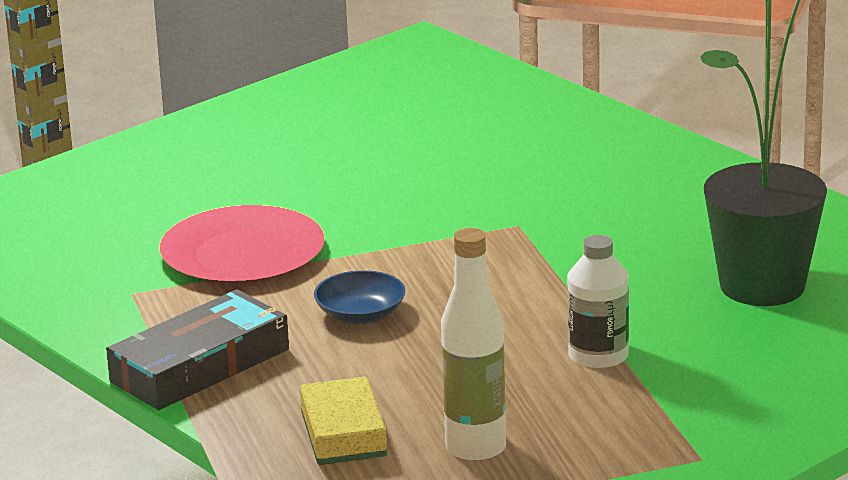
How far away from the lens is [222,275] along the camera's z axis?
2952mm

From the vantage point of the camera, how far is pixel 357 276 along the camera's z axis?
2920 mm

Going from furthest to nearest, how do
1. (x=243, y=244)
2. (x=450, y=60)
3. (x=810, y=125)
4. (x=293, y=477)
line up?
(x=810, y=125) > (x=450, y=60) > (x=243, y=244) > (x=293, y=477)

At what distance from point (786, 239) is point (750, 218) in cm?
4.8

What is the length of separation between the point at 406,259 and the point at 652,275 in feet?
0.902

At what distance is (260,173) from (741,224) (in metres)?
0.657

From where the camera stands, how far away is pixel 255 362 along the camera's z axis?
9.169 feet

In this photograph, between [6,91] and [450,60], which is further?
[6,91]

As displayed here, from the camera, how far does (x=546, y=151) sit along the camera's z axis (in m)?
3.232

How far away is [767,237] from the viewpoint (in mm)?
2818

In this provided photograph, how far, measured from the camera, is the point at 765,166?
2.845 m

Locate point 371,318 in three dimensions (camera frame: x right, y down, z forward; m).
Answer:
(-0.055, 0.083, 2.844)

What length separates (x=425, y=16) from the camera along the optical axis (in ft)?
17.181

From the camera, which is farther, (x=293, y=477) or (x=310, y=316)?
(x=310, y=316)

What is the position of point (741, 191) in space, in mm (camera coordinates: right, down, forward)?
(337, -51, 2856)

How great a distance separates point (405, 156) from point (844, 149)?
1.597m

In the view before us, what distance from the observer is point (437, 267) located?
2977 millimetres
